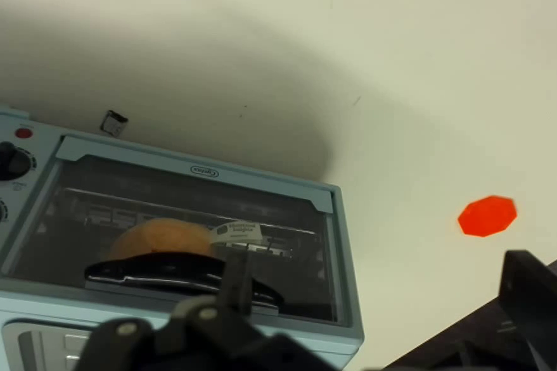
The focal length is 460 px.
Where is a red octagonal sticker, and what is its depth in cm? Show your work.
Pixel: (486, 215)
Opposite edges: (459, 226), (515, 206)
Size in the image = √((515 - 459)² + (226 - 206)²) = 59 px
Actual size ≈ 6.3 cm
Distance from the camera = focal length · actual size / size in the image = 460 · 6.3 / 59 = 49.1 cm
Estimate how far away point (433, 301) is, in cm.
64.4
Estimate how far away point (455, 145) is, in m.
0.455
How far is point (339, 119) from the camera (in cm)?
43.2
